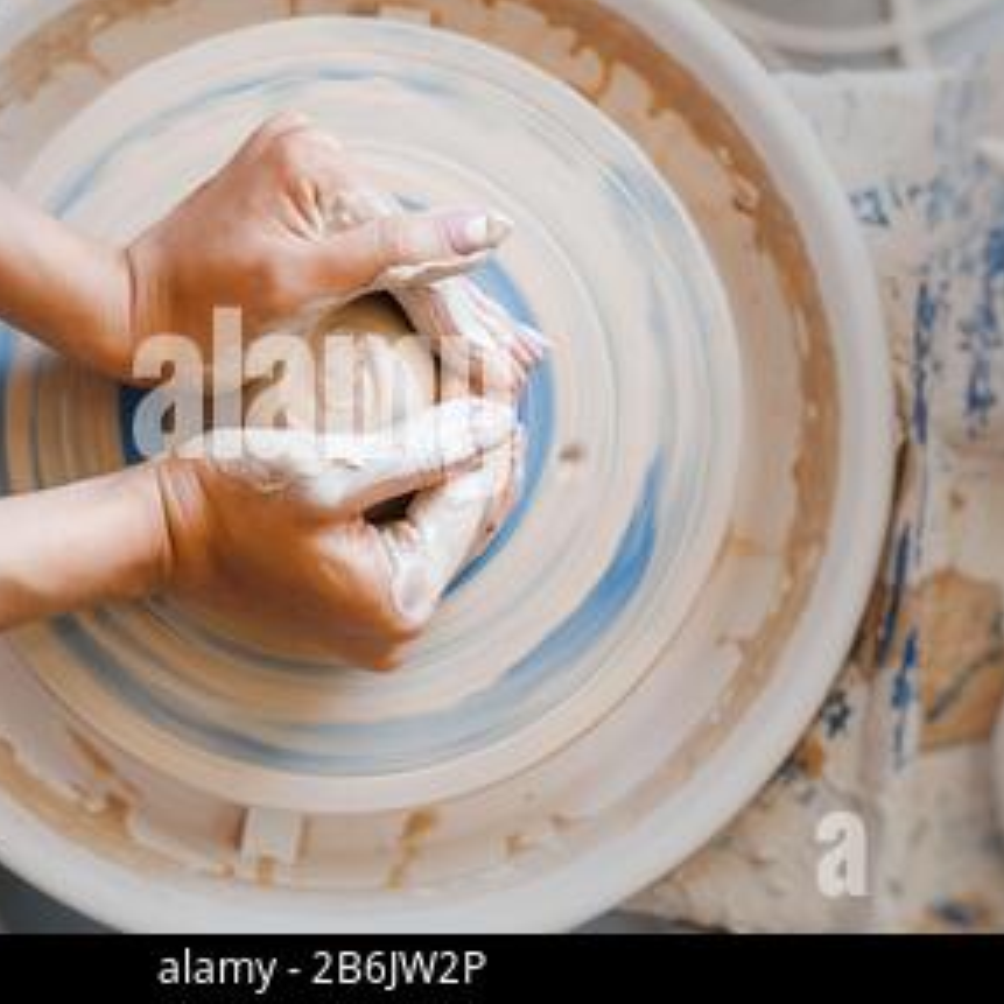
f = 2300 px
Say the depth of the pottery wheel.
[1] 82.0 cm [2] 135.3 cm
1
